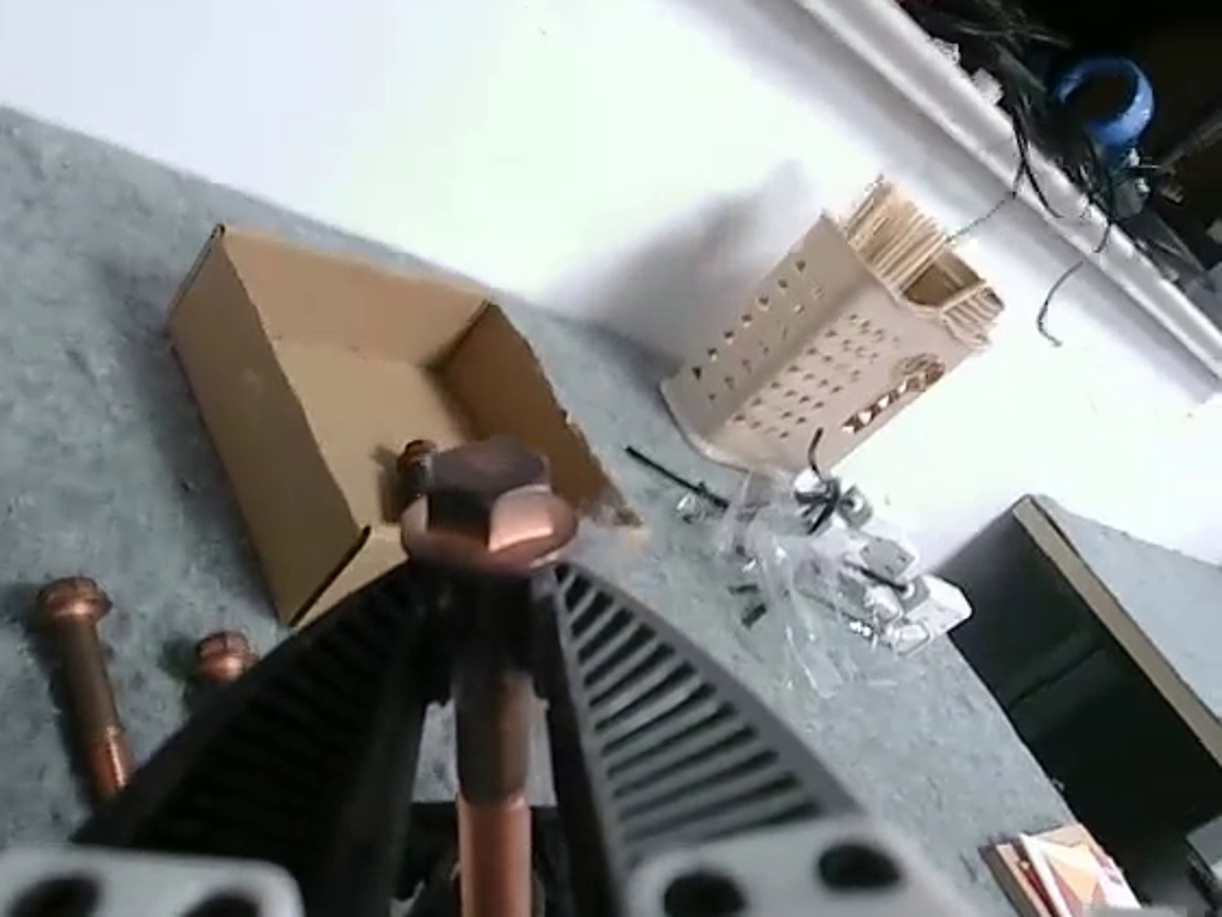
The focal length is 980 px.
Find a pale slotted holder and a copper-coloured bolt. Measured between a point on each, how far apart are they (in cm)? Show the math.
Pale slotted holder: at (870, 308), depth ≈ 59.1 cm
Copper-coloured bolt: at (227, 654), depth ≈ 28.0 cm
Difference across the image ≈ 32.3 cm
Depth difference = 59.1 - 28.0 = 31.1 cm
Total distance = √(difference across the image² + depth difference²) = √(32.3² + 31.1²) = 44.8 cm
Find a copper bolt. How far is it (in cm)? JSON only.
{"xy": [72, 602], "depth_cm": 26.2}
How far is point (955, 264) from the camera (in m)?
0.643
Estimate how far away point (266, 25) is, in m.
0.452
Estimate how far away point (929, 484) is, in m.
1.051
